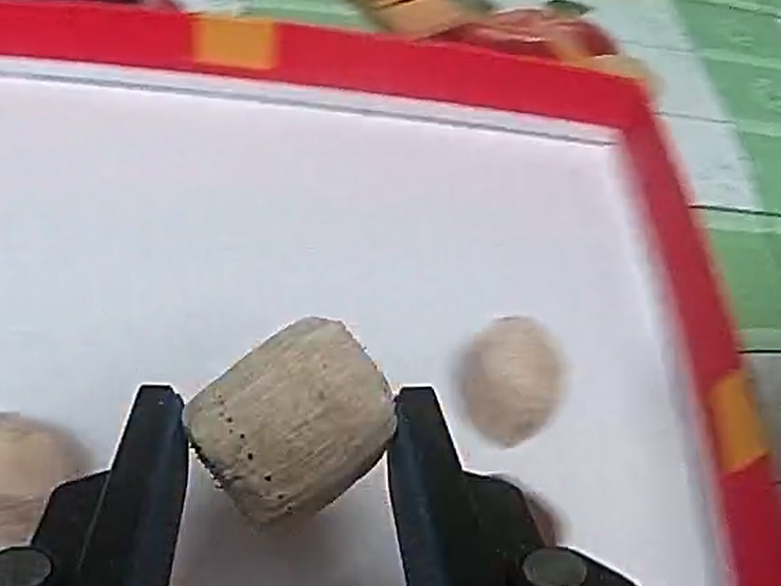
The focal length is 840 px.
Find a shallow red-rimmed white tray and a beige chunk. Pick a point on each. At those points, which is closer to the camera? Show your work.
Shallow red-rimmed white tray: at (48, 208), depth ≈ 23.4 cm
Beige chunk: at (298, 417), depth ≈ 10.8 cm
Compare the depths: 10.8 < 23.4
Closer to the camera: beige chunk
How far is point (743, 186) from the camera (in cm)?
27.2
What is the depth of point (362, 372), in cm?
11.2
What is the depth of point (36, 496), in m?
0.15
